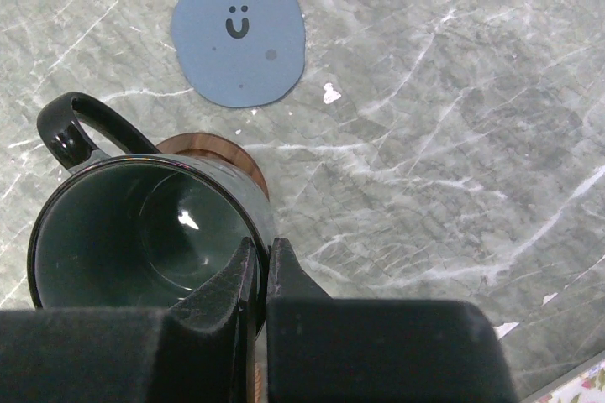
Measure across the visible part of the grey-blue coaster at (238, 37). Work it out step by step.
True span ~ 8.0 cm
Edges: (177, 53), (304, 53)
Apparent span = 304 - 177 = 127 px
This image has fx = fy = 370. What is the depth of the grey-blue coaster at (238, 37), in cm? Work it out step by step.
Depth = focal length * true span / apparent span = 370 * 8.0 / 127 = 23.3 cm
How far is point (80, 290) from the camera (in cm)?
15.0
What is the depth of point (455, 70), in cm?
22.1
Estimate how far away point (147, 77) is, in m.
0.233
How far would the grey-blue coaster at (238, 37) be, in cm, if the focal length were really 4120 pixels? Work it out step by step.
Depth = focal length * true span / apparent span = 4120 * 8.0 / 127 = 259.5 cm
